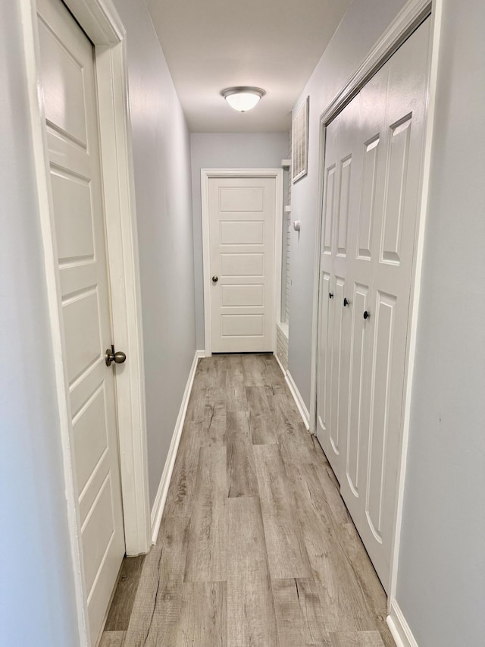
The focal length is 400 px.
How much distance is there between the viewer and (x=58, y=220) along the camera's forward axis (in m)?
1.08

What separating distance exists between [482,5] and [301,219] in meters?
2.27

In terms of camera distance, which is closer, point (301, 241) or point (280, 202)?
point (301, 241)

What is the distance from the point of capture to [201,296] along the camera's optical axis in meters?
4.68

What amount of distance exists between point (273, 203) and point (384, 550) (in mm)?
3751

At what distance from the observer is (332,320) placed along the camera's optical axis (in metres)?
2.33

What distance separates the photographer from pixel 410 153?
1.31 meters

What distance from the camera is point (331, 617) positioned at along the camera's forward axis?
4.83 feet

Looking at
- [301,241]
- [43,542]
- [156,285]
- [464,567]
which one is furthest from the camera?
[301,241]

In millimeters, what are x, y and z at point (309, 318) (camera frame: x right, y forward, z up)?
(482, 2875, 33)

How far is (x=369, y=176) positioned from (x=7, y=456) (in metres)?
1.62

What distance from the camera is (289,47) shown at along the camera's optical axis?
2.35 meters

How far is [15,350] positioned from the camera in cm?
74

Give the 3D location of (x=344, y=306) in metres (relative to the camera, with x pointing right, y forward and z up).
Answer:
(0.53, 2.06, 0.09)

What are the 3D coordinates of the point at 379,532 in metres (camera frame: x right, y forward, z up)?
(0.55, 1.62, -0.84)

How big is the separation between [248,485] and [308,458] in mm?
477

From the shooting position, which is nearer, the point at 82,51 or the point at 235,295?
the point at 82,51

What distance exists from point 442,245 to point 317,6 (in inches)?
60.9

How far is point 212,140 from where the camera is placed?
4.35 meters

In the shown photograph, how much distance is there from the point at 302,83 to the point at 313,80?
0.78 ft

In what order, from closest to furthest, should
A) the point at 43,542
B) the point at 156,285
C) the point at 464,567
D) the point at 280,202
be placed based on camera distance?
the point at 43,542 < the point at 464,567 < the point at 156,285 < the point at 280,202

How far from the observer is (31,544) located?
791 millimetres
